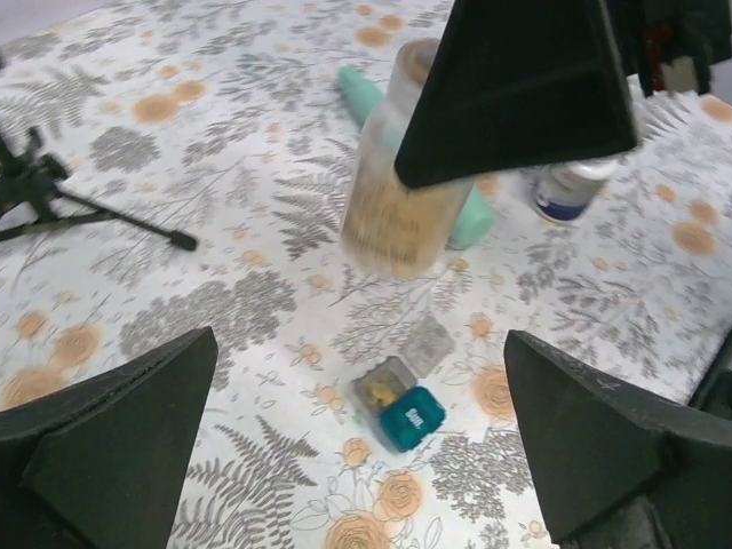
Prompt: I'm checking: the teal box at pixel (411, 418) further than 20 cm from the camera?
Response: Yes.

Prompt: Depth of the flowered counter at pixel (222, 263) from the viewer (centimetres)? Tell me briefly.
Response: Looks like 39.6 cm.

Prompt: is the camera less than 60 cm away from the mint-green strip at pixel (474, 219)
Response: Yes.

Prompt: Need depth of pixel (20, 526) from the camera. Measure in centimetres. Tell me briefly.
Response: Roughly 6.7 cm from the viewpoint.

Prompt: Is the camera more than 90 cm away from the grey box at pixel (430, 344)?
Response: No.

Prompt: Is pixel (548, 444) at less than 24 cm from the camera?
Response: Yes.

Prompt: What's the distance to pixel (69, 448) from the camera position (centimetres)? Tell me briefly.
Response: Around 7.6 cm.

